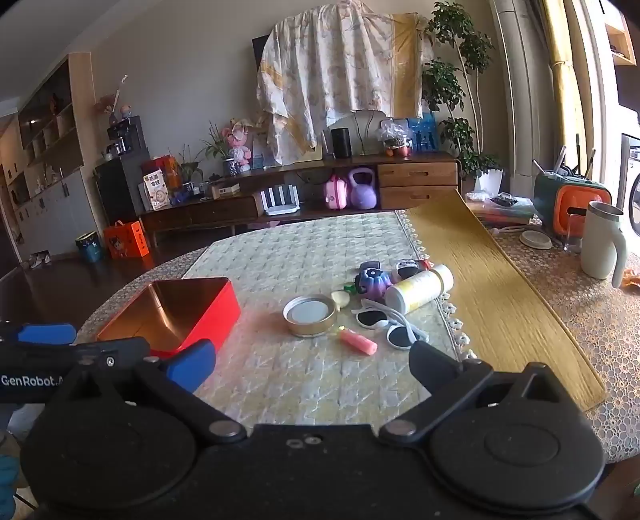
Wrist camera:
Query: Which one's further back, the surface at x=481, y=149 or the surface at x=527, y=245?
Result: surface at x=481, y=149
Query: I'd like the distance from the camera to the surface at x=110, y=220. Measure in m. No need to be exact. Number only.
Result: 2.4
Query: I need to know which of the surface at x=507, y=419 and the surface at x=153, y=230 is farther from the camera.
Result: surface at x=153, y=230
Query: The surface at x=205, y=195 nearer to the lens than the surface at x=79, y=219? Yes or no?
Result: Yes.
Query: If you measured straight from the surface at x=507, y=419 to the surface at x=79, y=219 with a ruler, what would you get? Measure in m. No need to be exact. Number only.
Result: 3.6
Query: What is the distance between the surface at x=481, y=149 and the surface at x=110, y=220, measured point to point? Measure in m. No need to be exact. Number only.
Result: 3.1
